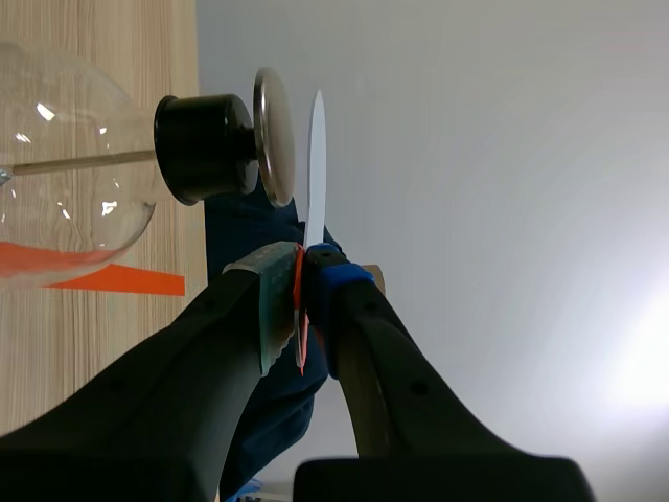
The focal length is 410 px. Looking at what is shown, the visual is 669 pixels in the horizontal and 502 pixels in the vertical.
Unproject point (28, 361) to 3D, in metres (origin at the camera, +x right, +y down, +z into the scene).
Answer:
(-0.161, 0.058, 0.208)

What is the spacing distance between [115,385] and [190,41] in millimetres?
519

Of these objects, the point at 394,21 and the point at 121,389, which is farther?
the point at 394,21

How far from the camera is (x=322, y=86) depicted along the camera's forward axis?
2.555 ft

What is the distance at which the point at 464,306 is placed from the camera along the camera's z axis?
1.140 metres

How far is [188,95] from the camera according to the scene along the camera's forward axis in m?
0.461

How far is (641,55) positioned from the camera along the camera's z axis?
29.81 inches

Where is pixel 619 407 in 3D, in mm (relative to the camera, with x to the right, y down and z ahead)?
(995, 567, 1442)

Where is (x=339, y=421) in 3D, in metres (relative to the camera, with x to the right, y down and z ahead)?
(-0.007, 0.636, 1.498)

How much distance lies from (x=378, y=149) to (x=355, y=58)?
18.6cm

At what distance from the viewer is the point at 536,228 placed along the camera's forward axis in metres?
0.978

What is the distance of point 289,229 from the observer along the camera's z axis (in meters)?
0.545

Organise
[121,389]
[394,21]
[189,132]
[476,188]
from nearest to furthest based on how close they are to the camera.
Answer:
[121,389] → [189,132] → [394,21] → [476,188]

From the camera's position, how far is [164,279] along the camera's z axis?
36.1cm

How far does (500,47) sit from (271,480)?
70.73 inches

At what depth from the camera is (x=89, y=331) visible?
25.5 cm

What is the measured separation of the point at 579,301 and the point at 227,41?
108.5 centimetres

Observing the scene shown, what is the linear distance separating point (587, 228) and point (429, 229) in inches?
15.19

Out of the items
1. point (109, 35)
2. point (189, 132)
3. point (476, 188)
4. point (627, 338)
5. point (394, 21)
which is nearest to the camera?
point (189, 132)

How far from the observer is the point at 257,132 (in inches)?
4.95

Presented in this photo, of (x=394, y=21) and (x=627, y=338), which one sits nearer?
(x=394, y=21)

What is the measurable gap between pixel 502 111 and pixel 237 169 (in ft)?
2.629
